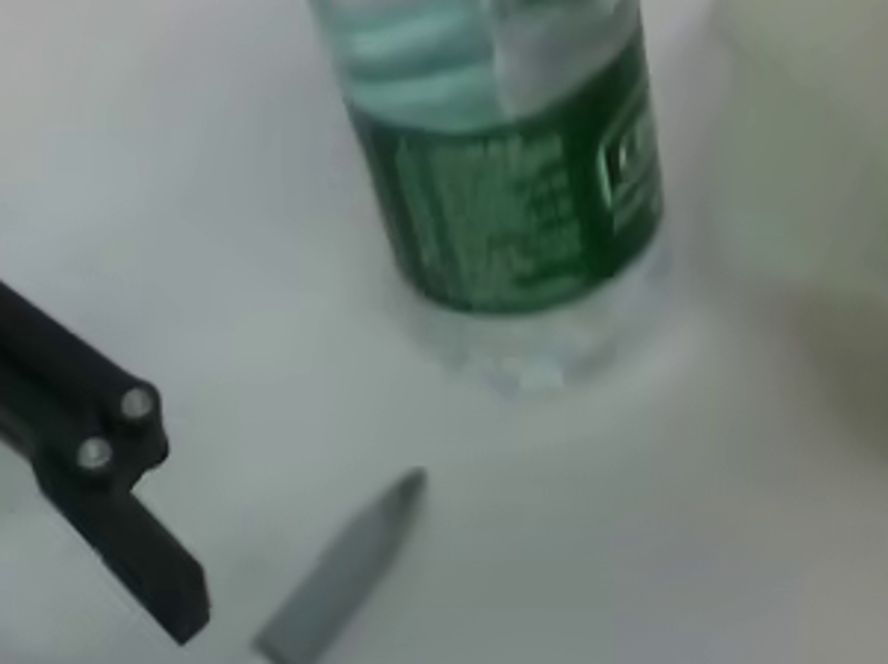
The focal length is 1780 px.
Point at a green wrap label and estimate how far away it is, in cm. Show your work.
Pixel: (520, 216)
Endpoints: (387, 229), (657, 153)
Span in pixels = sqrt((657 - 387)^2 + (229 - 153)^2) = 280 px
True span ≈ 5.6 cm
Distance = focal length * true span / span in pixels = 1780 * 5.6 / 280 = 35.6 cm
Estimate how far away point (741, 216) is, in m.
0.344
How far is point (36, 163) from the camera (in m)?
0.494
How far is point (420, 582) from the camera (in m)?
0.374
